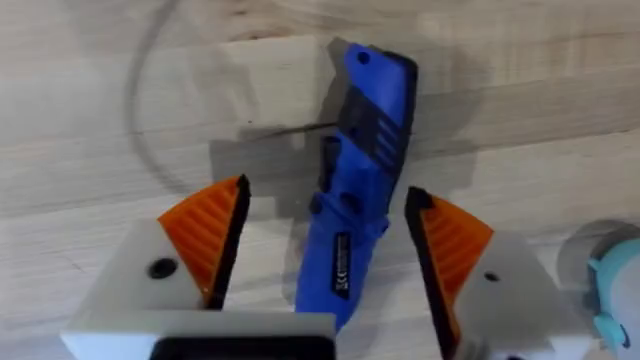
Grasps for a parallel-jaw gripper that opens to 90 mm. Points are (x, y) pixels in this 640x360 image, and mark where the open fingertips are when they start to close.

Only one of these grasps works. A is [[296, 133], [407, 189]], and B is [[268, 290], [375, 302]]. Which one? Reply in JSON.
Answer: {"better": "A", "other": "slips"}

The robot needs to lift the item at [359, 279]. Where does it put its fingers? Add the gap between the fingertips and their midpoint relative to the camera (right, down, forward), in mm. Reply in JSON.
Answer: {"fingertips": [[295, 182], [399, 195]], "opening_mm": 73, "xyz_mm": [17, 10, 246]}

